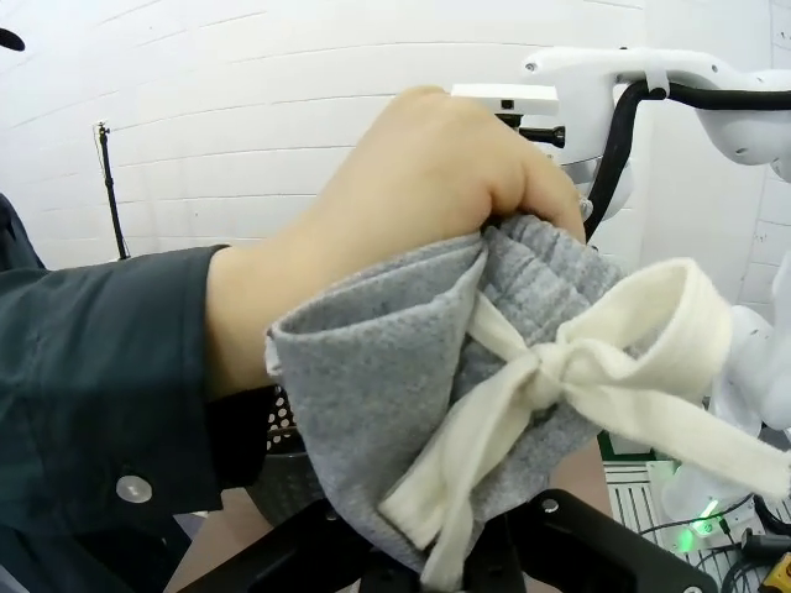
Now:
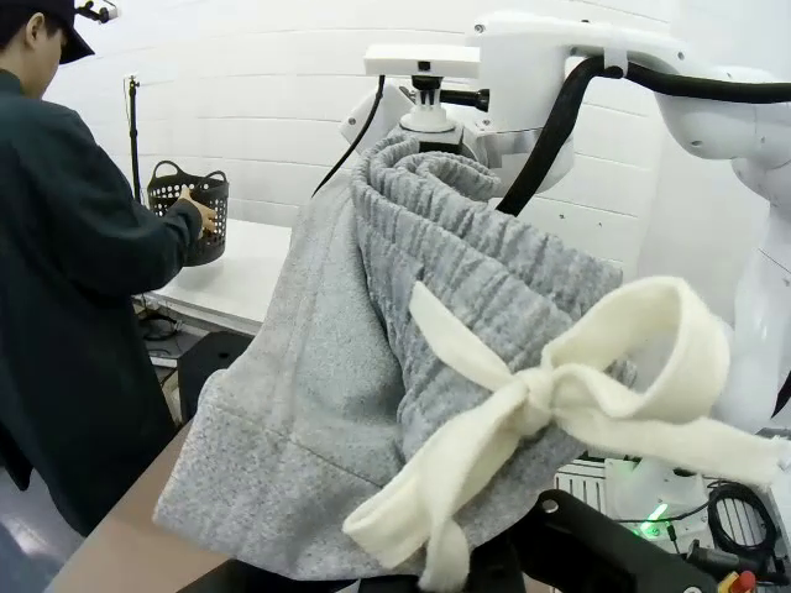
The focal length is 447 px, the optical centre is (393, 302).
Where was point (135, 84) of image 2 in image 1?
[105, 131]
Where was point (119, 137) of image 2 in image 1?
[95, 187]
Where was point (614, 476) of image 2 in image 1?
[658, 478]
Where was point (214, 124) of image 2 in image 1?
[192, 163]
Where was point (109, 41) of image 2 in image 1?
[74, 88]
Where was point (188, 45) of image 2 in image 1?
[156, 84]
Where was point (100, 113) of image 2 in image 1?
[72, 163]
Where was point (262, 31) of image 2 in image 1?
[231, 62]
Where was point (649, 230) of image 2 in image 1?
[647, 220]
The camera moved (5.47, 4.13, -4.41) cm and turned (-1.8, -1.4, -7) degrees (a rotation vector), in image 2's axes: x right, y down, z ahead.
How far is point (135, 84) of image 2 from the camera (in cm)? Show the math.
Same point in image 1: (105, 131)
Lens distortion: too large to triangulate
Depth by eye ≈ 141.0 cm
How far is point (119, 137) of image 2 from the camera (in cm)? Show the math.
Same point in image 1: (95, 187)
Lens distortion: too large to triangulate
Depth by eye ≈ 192.4 cm
